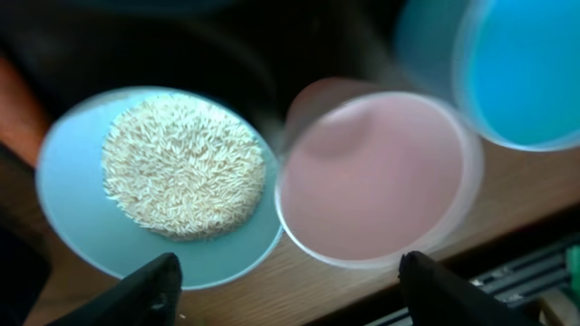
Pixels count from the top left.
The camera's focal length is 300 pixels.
**Question:** How far from the tips of my gripper is the white bowl at (x=72, y=217)?
**Answer:** approx. 14.0 centimetres

**Question:** Report the distance the pink-lined cup at (x=375, y=182) lies ahead of the fingertips along the gripper's heading.
**Answer:** approx. 6.2 centimetres

**Question:** how much left or right till im lined up with the pink-lined cup at (x=375, y=182)
**Answer:** right 4.4 centimetres

